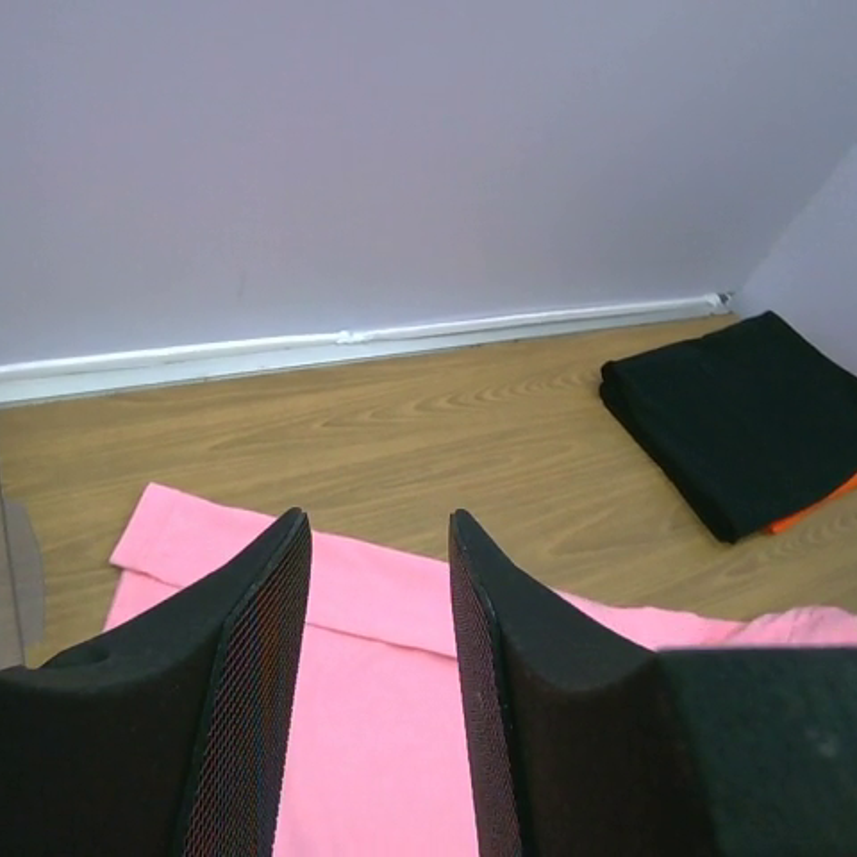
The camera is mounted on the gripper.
lateral gap from the jaws to the pinched pink cloth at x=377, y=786: Left by 1.2 cm
the pinched pink cloth forward offset from the fingertips along the approach axis: 2.6 cm
